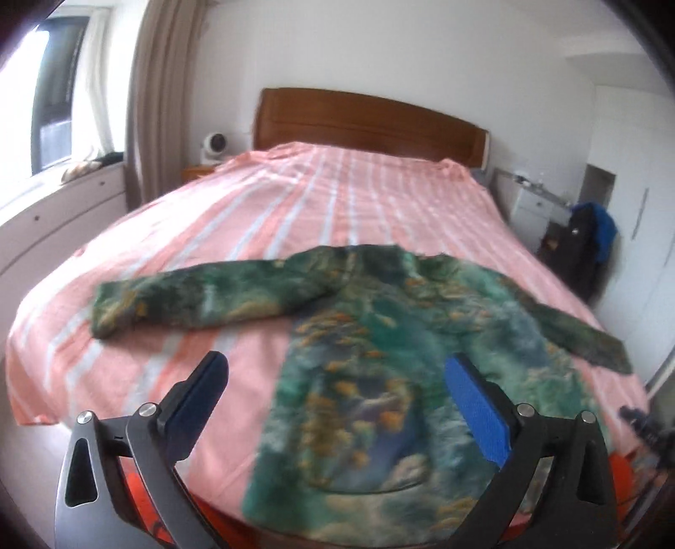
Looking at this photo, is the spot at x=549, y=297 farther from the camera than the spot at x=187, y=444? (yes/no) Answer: Yes
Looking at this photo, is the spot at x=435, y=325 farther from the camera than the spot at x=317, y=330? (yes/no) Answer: Yes
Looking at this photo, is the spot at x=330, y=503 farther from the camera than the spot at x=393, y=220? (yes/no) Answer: No
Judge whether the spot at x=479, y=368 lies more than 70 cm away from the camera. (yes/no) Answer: No
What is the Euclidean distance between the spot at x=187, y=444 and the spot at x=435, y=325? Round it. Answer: Around 42 cm
